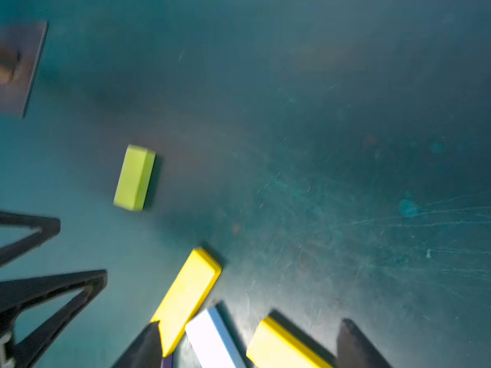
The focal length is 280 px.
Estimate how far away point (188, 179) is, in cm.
28.7
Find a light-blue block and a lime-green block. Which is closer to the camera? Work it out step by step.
Light-blue block: pixel (217, 354), depth ≈ 24.1 cm
Lime-green block: pixel (137, 162), depth ≈ 29.6 cm
Depths: 24.1 < 29.6
Closer to the camera: light-blue block
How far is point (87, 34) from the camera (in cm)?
38.8
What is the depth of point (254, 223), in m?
0.25
